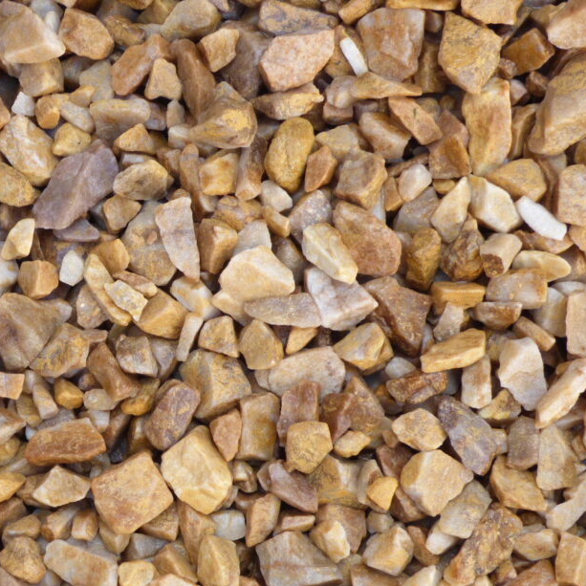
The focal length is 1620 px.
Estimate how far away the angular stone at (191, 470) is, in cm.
69.3
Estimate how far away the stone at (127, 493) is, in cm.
69.2
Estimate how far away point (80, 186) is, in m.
0.607
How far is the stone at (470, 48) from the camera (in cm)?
72.6
